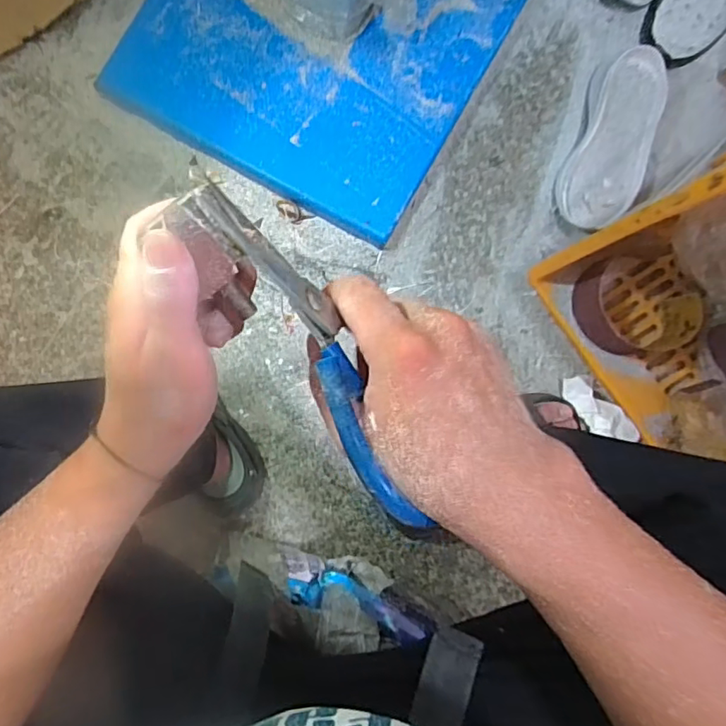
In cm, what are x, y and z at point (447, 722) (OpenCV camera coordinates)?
(4.8, 23.2, 38.2)

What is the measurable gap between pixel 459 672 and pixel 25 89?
95.5 centimetres

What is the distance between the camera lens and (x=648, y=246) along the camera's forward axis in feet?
2.722

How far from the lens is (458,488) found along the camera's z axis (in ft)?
0.789

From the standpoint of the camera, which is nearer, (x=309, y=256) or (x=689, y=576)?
(x=689, y=576)

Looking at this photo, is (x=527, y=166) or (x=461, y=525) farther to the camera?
(x=527, y=166)

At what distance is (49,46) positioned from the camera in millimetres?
764

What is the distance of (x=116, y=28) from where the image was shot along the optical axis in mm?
785

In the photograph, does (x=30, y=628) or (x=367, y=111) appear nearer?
(x=30, y=628)

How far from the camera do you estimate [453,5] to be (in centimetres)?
81.2

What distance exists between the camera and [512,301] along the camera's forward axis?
0.853 m

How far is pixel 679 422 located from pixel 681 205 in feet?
1.329

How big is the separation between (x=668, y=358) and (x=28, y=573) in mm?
859

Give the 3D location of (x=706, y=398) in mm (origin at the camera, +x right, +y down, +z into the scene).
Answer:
(441, 43, 843)

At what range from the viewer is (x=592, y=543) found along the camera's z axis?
0.847 feet

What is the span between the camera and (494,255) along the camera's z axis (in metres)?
0.858

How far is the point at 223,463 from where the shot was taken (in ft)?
2.402

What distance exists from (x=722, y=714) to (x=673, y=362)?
683mm

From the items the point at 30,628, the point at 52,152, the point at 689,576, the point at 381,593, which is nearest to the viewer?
the point at 30,628

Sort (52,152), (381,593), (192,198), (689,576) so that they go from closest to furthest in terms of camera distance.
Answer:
(192,198) → (689,576) → (381,593) → (52,152)

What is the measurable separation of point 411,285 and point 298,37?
402 millimetres

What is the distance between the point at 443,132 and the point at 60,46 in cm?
61.3

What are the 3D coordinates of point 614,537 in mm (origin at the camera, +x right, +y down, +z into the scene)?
(103, 75, 268)
